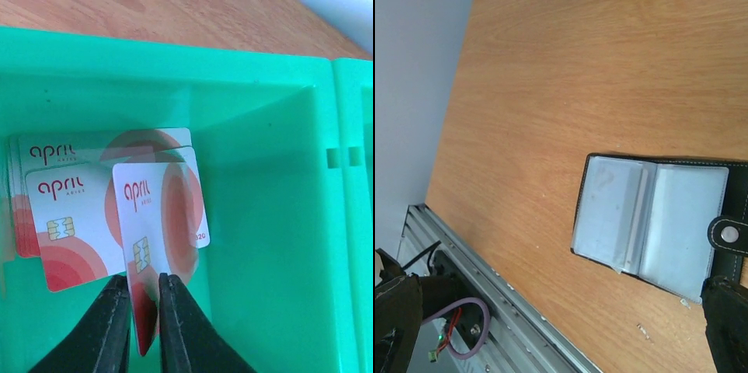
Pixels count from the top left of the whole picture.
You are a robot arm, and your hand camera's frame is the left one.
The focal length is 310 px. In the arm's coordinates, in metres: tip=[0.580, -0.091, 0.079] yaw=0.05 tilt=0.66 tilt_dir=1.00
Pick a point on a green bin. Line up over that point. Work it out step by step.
Green bin: at (130, 58)
Where the gripper would land: (145, 291)
Error right in the picture ≈ -0.013 m
Error up in the picture ≈ 0.065 m
Picture right, in the arm's axes = (cos(yaw), sin(yaw)) = (cos(0.05), sin(0.05)) = (0.999, 0.050)
Picture up, in the arm's axes = (-sin(yaw), cos(yaw)) = (-0.050, 0.999)
Move = error right × picture right + error up × picture up = -0.013 × (0.999, 0.050) + 0.065 × (-0.050, 0.999) = (-0.016, 0.064) m
Target = tip + move = (0.580, -0.091) + (-0.016, 0.064) = (0.564, -0.027) m
Distance to move = √((-0.016)² + 0.064²) = 0.066 m
Lined up to begin with (within 0.02 m)? 0.066 ≥ 0.02, so no
